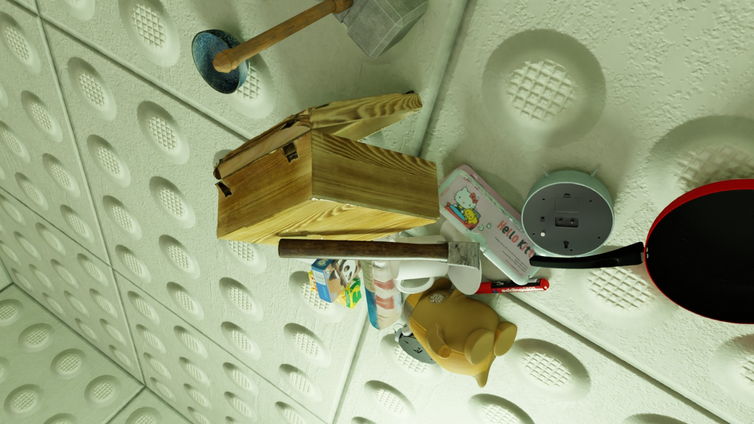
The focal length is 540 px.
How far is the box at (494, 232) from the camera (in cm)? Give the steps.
Edges: (444, 179), (538, 269)
Physical span ≈ 20.5 cm
Span in pixels = sqrt((538 - 444)^2 + (269 - 179)^2) = 130 px
Distance = focal length * physical span / span in pixels = 540 * 20.5 / 130 = 85.2 cm
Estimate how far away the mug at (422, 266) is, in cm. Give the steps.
Edges: (389, 265), (448, 265)
Physical span ≈ 10.5 cm
Span in pixels = 448 - 389 = 59 px
Distance = focal length * physical span / span in pixels = 540 * 10.5 / 59 = 96.1 cm
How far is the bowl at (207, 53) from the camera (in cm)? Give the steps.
Edges: (220, 30), (220, 93)
Physical span ≈ 11.3 cm
Span in pixels = 93 - 30 = 63 px
Distance = focal length * physical span / span in pixels = 540 * 11.3 / 63 = 96.9 cm
